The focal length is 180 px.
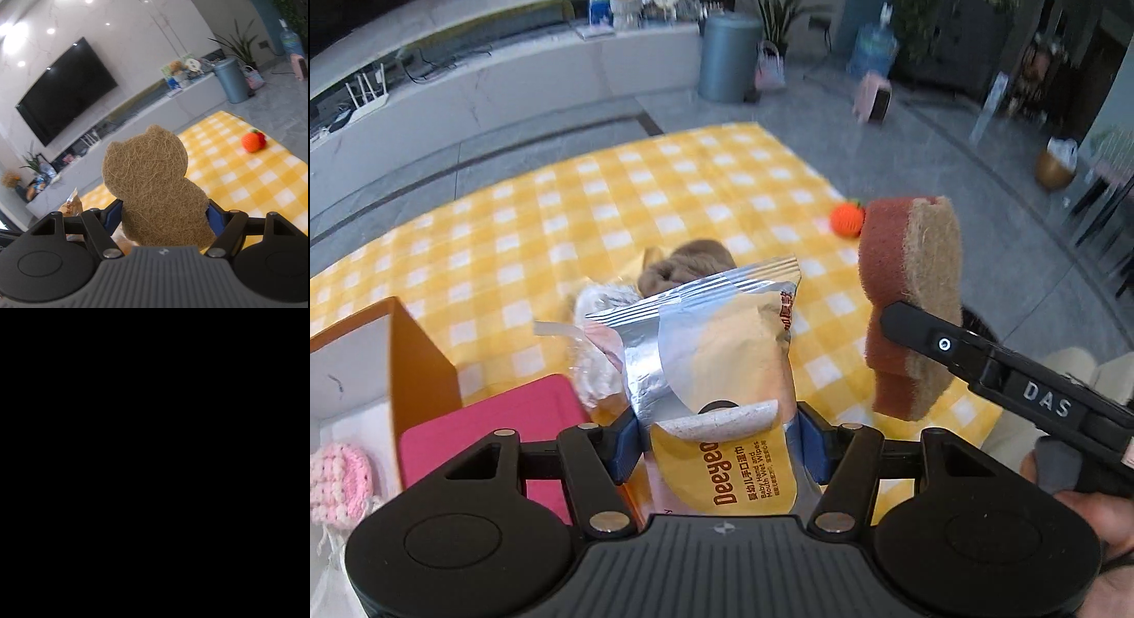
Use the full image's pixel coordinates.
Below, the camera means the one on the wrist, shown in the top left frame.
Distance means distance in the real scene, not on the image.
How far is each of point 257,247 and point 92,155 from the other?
182.6 cm

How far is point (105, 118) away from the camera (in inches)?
72.12

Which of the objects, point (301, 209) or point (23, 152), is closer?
point (301, 209)

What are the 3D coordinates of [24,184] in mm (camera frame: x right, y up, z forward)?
(-1974, -437, 2131)

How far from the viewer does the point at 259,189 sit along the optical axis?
9.38 inches

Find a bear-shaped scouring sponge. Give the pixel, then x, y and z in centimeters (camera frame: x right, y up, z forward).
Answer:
(149, 170), at (-0.3, -1.1, 11.3)

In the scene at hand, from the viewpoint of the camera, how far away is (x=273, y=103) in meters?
1.055

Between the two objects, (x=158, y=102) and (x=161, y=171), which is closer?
(x=161, y=171)

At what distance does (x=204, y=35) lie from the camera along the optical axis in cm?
146.8

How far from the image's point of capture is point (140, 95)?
5.732 ft

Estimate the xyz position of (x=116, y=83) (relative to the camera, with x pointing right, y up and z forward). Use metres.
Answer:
(-0.367, 0.678, 1.589)

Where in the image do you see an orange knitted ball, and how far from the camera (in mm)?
(251,142), 303 mm

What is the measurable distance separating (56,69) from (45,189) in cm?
144.1

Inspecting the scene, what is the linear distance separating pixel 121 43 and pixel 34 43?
1.045 m

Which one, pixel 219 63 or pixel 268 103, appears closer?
pixel 268 103

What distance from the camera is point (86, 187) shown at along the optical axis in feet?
6.098

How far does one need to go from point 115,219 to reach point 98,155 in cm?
173.5

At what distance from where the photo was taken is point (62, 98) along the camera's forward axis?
1.605 m

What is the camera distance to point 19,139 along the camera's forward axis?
1.833 meters
